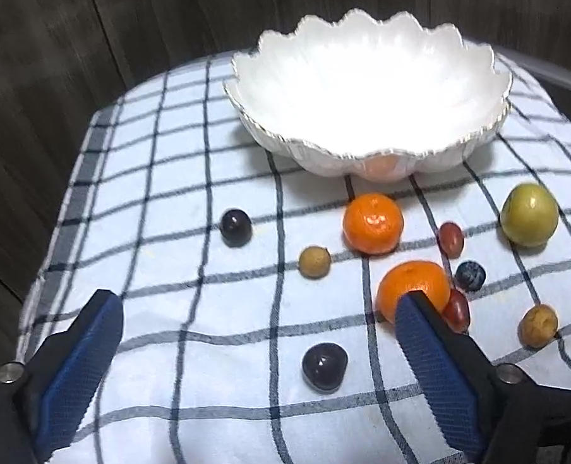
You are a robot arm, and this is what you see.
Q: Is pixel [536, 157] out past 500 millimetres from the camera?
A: Nope.
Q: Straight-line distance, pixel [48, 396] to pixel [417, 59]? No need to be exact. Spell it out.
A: Four hundred sixty-nine millimetres.
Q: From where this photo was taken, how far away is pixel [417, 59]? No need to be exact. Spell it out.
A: Four hundred eleven millimetres.
